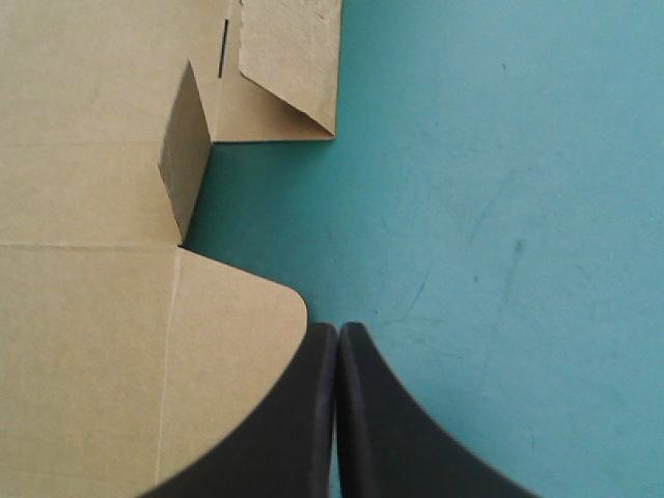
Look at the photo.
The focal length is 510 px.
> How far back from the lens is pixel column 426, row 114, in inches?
Roughly 16 in.
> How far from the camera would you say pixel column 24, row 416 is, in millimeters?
Roughly 373 mm.
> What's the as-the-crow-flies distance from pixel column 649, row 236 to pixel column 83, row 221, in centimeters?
Roughly 42 cm.
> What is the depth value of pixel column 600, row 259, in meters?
Roughly 0.34 m.
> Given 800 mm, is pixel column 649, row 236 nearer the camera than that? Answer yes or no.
Yes.
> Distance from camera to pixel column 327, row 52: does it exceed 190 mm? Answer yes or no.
Yes.
